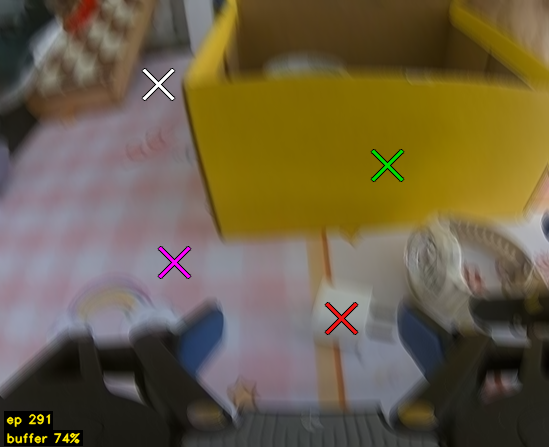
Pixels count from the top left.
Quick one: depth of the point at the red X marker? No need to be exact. 175 millimeters
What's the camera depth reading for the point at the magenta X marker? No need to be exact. 238 millimeters
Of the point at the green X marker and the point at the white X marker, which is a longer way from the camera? The point at the white X marker
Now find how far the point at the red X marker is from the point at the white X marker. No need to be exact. 391 millimeters
